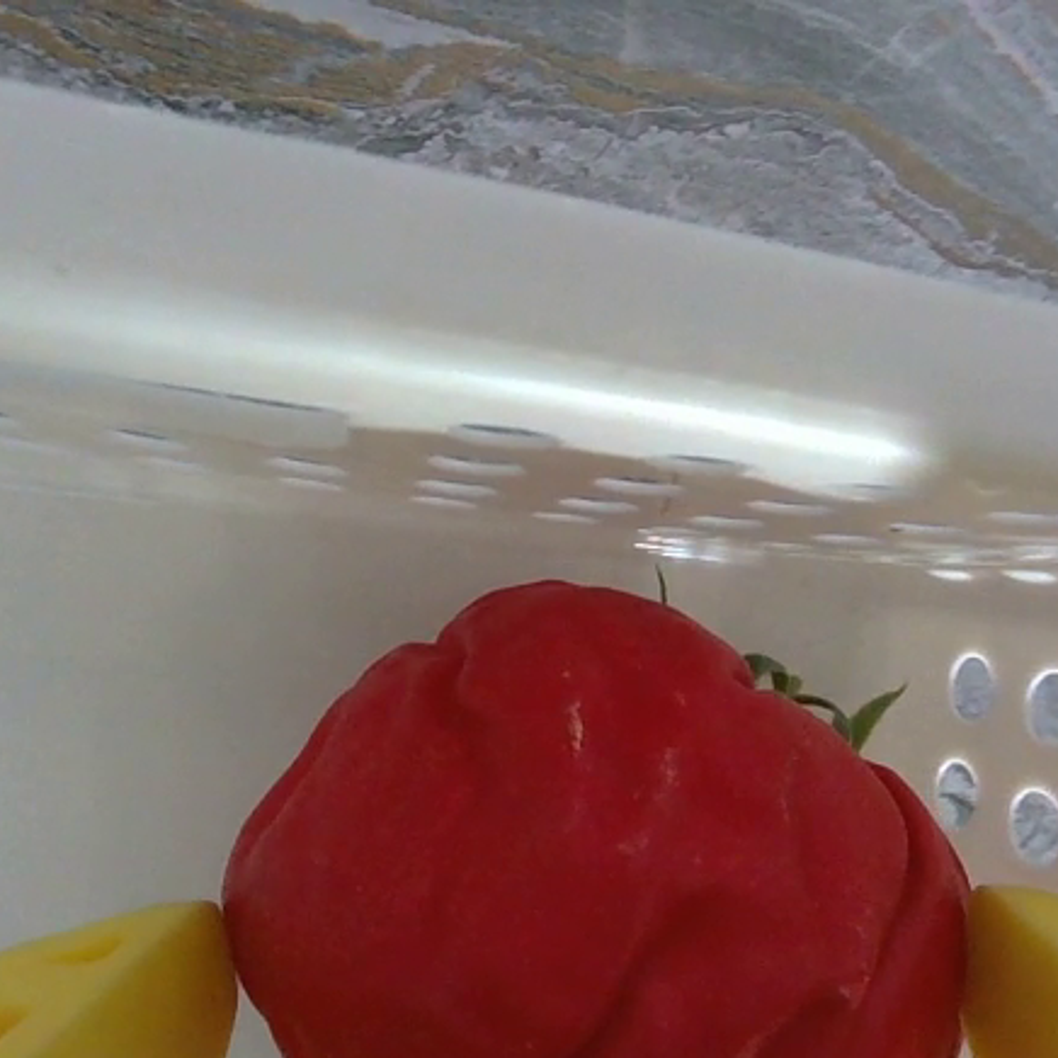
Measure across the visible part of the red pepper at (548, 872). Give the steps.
True span ≈ 7.3 cm
Edge pixels: (226, 872), (964, 872)
Span in pixels = 964 - 226 = 738 px
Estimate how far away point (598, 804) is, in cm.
8.0
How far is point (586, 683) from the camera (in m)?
0.09
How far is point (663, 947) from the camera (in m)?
0.08
